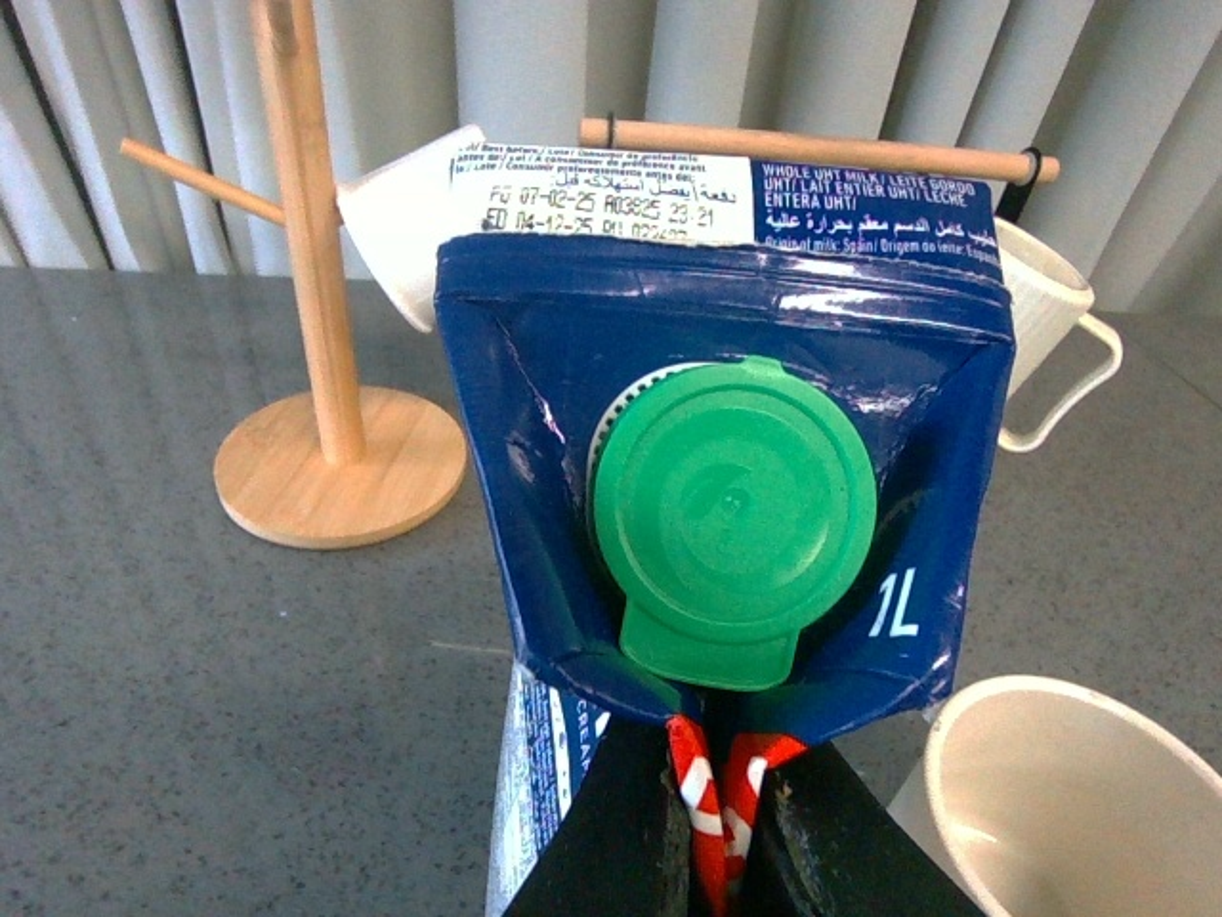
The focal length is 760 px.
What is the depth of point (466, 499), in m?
0.41
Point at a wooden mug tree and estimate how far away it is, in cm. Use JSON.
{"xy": [335, 411], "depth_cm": 37.6}
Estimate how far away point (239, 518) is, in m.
0.36
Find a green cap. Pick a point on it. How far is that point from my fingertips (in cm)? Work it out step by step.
Where the fingertips would meet: at (677, 631), depth ≈ 10.2 cm
Green cap: at (732, 512), depth ≈ 7.7 cm
Ahead = object depth - fingertip depth = 7.7 - 10.2 = -2.5 cm
Right of the fingertips ≈ 0.3 cm
Down from the fingertips ≈ -1.7 cm
Total distance = sqrt(ahead^2 + right^2 + down^2) = sqrt((-2.5)^2 + 0.3^2 + (-1.7)^2) = 3.0 cm
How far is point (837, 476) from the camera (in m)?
0.08
